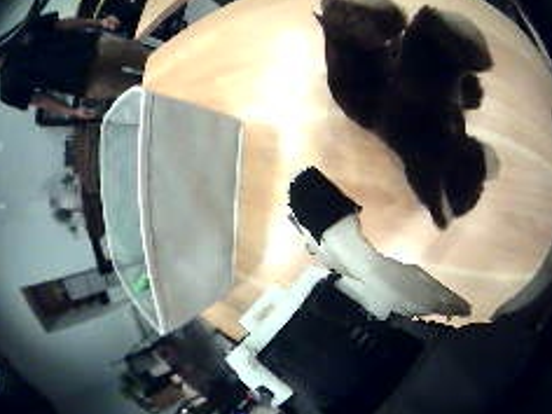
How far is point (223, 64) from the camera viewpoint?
0.24 m

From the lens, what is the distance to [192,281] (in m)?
0.23

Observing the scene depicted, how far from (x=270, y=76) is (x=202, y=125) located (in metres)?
0.13

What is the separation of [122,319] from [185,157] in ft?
12.97

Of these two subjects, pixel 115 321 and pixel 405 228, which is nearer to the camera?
pixel 405 228

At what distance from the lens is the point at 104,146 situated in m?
0.22

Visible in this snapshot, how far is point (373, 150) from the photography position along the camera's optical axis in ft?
0.61

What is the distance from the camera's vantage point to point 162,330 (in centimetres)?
20.0

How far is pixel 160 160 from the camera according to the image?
14.8 cm

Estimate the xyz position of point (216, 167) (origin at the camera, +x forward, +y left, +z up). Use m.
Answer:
(0.226, 0.080, 0.053)

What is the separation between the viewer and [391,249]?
0.645 feet

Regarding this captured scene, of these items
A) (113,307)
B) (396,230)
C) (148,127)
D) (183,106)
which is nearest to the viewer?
(148,127)

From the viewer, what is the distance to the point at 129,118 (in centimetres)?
22.4

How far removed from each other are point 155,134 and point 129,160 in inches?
9.24

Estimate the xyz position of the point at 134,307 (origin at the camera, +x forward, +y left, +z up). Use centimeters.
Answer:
(240.4, 250.6, -197.8)

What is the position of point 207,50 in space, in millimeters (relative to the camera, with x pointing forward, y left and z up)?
(253, 132, 315)

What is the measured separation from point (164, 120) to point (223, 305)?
1.272 ft

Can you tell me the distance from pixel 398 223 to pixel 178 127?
0.888ft

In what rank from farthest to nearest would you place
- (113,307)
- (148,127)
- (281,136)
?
(113,307) > (281,136) > (148,127)

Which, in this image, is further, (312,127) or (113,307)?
(113,307)

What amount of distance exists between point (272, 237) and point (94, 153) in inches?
86.87

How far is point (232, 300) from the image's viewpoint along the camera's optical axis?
1.149 feet
